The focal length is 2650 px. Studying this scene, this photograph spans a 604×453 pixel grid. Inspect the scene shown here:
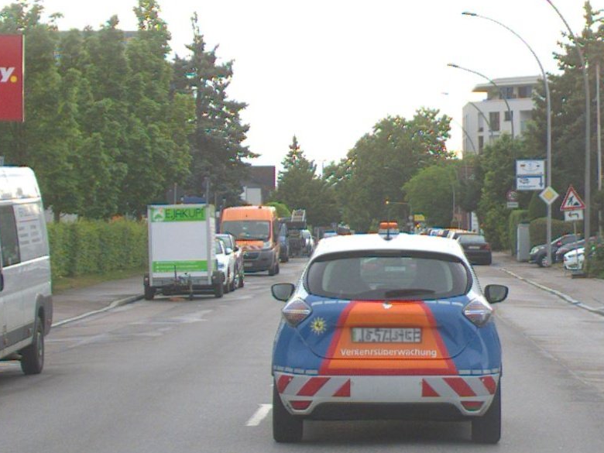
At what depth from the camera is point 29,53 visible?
6234 centimetres

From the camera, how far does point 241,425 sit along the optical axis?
70.3 ft

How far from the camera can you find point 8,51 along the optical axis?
6232cm

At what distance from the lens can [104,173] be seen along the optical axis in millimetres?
76388

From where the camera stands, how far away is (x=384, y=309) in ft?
61.5

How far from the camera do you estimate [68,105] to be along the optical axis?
226 ft

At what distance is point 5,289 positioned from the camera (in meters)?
28.0

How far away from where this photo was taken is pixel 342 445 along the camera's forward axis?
62.7ft

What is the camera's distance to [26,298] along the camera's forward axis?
29109mm
